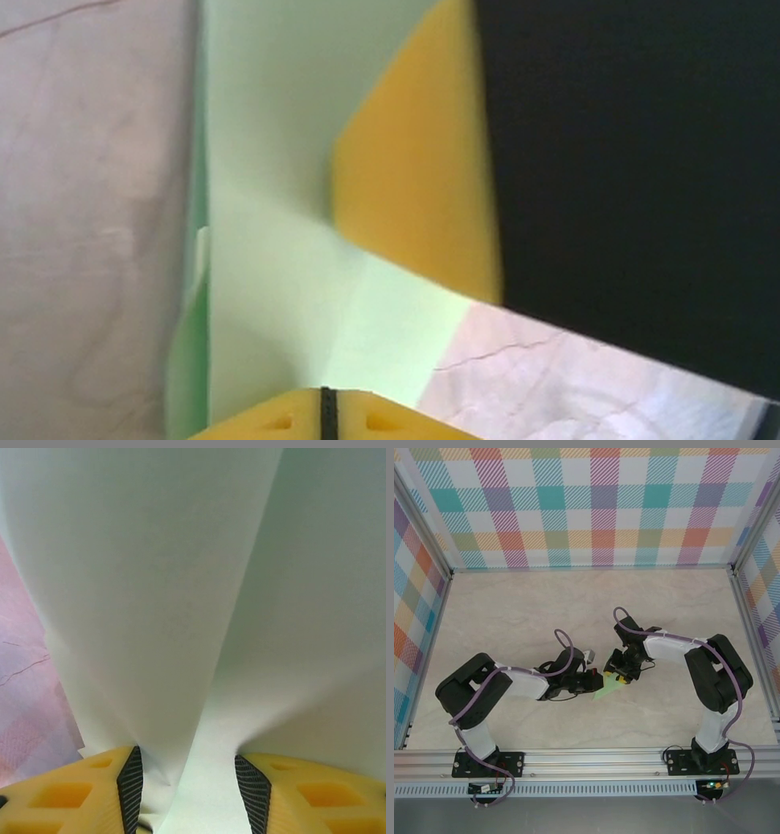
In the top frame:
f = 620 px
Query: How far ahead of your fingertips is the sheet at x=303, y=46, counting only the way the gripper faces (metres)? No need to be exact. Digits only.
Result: 0.04
